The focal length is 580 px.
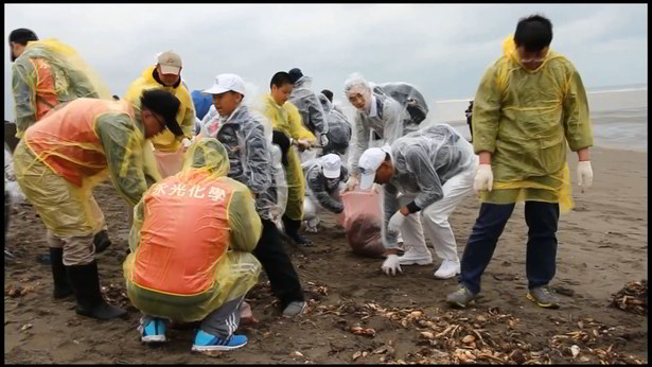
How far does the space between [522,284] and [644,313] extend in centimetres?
89

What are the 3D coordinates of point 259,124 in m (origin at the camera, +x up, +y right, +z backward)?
(0.40, -0.45, -3.91)

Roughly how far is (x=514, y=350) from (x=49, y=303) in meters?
2.94

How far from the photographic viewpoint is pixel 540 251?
3.96m

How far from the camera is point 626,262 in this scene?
506cm

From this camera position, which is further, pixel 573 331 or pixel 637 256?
pixel 637 256

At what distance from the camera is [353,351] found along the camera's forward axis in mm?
3188

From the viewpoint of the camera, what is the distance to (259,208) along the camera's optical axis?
152 inches

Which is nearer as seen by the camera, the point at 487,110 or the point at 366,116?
the point at 487,110

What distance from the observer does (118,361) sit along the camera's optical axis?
3010 millimetres

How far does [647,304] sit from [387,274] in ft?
6.14

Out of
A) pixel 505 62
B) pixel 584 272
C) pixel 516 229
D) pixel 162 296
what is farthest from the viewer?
pixel 516 229

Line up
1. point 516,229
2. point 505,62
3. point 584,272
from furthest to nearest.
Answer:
point 516,229
point 584,272
point 505,62

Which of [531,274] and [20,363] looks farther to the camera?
[531,274]

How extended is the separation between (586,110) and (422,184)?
1265mm

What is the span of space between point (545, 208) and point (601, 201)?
16.2ft

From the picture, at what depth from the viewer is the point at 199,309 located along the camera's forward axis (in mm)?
3027

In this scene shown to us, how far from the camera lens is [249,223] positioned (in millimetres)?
3158

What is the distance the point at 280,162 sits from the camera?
15.8 feet

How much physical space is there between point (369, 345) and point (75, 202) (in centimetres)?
195

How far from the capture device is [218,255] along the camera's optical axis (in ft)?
10.1

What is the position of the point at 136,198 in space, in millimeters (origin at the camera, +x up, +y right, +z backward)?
(-91, -1125, -3447)

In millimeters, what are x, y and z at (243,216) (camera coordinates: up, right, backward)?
(-179, -443, -3111)
